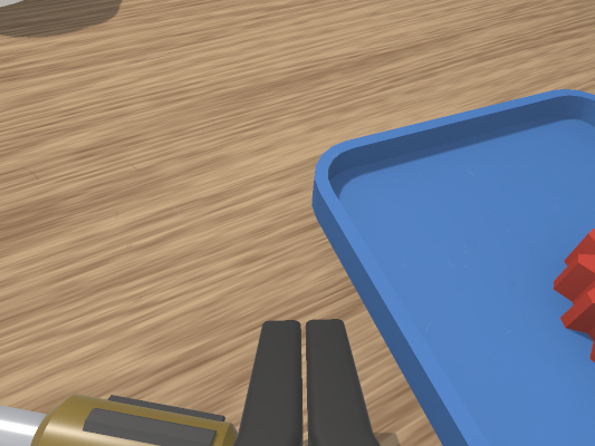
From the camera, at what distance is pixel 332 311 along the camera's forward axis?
13.3 cm

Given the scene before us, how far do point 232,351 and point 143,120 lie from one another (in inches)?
4.02

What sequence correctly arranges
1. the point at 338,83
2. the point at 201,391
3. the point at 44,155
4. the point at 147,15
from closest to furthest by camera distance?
the point at 201,391 → the point at 44,155 → the point at 338,83 → the point at 147,15

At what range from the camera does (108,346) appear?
0.124 meters

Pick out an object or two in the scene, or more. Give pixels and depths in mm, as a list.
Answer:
- tray (492, 273): 140 mm
- screwdriver (98, 439): 91 mm

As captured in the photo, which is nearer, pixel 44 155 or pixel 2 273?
pixel 2 273

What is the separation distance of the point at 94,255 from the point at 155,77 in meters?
0.092

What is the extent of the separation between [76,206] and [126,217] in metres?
0.017

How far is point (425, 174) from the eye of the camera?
166 mm

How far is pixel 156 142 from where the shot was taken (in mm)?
173

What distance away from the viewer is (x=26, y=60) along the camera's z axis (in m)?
0.201

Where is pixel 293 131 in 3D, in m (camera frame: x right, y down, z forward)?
(-0.002, -0.036, 0.181)

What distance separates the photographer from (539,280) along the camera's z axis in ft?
0.458

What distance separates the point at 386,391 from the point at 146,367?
62mm

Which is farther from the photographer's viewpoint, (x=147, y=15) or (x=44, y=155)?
(x=147, y=15)

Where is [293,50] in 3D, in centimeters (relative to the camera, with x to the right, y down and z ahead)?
(-0.2, -8.2, 21.7)

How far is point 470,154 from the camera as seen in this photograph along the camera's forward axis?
0.174 metres

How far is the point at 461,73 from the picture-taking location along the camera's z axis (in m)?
0.213
